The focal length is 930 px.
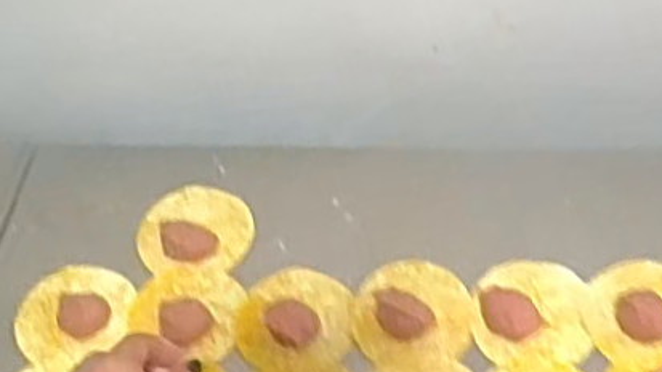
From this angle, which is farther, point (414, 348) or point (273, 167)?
point (273, 167)

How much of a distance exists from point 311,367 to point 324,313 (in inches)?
1.65

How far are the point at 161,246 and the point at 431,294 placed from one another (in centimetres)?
20.2

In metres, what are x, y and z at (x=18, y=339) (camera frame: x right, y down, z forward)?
(-0.214, 0.105, 0.647)

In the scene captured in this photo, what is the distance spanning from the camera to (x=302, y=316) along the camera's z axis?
2.022ft

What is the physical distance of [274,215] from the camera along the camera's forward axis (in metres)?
0.70

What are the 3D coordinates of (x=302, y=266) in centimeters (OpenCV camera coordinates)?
(-2.0, 5.8, 66.4)

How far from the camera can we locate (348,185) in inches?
27.81

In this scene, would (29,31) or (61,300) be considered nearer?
(61,300)

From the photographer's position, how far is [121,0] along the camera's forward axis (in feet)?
2.46

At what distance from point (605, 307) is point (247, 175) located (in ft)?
0.93

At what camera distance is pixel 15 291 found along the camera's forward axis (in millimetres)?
676

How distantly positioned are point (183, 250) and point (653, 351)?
330 millimetres

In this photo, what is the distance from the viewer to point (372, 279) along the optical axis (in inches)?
25.60

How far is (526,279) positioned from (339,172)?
169mm

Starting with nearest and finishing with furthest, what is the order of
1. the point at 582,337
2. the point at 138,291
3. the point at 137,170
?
the point at 582,337, the point at 138,291, the point at 137,170

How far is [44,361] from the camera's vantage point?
0.64m

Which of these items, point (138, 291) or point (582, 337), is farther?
point (138, 291)

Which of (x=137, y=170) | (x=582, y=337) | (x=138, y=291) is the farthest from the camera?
(x=137, y=170)

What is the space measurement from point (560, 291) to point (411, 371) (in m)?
0.12

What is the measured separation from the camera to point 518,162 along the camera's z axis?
2.302 ft

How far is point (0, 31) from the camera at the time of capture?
0.77 metres

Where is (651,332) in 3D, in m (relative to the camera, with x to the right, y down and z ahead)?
(0.207, 0.095, 0.591)
